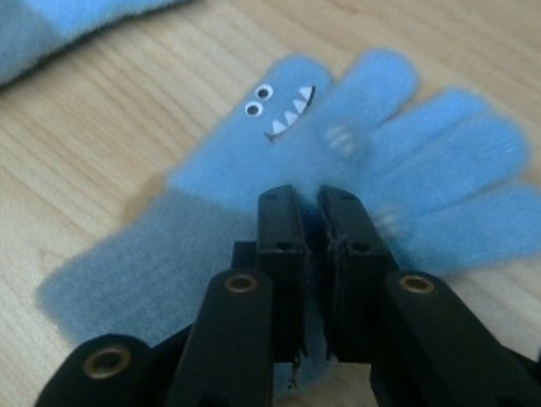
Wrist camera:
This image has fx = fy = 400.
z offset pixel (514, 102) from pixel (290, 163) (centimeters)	2.7
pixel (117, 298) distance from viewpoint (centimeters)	9.2
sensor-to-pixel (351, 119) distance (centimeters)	10.9
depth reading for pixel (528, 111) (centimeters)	13.0
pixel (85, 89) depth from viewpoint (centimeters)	13.3
